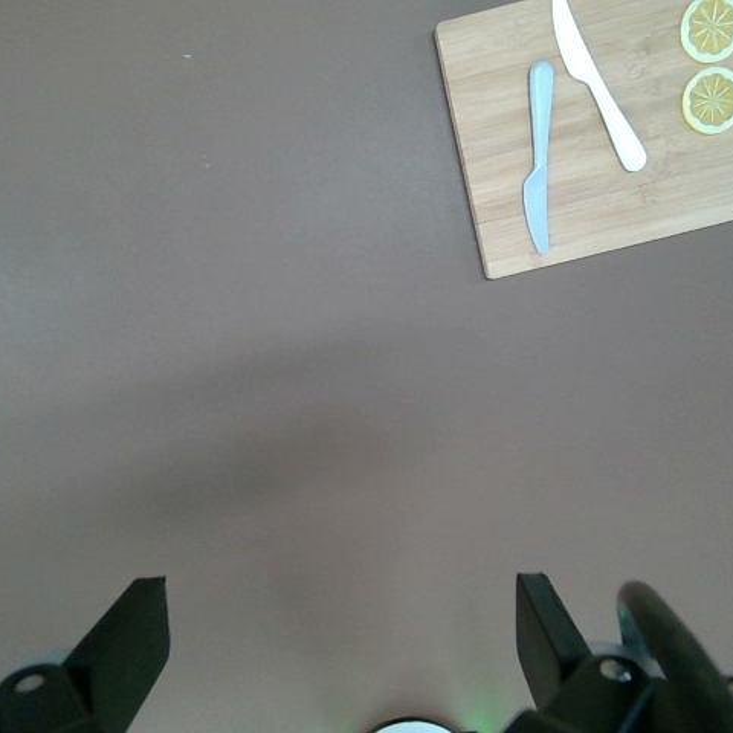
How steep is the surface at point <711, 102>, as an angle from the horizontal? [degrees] 2
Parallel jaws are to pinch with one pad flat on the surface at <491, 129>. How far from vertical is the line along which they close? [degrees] 1
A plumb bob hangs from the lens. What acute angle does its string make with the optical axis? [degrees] 11
